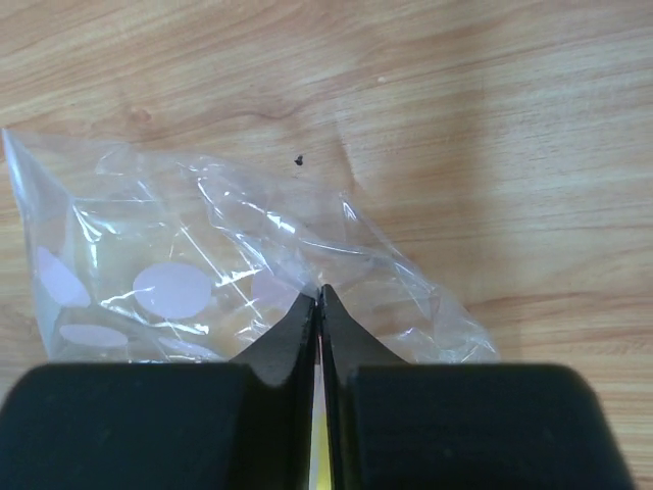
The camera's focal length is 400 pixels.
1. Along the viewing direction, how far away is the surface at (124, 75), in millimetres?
That's 150 mm.
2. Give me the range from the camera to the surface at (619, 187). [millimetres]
Close to 118 mm.
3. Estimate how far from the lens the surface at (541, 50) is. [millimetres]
I'd estimate 108 mm.
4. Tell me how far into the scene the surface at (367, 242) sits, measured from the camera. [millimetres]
Approximately 150 mm.
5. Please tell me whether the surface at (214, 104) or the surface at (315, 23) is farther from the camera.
Probably the surface at (214, 104).
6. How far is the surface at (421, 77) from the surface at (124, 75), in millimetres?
That's roughly 111 mm.
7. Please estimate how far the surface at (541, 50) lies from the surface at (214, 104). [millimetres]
roughly 106 mm
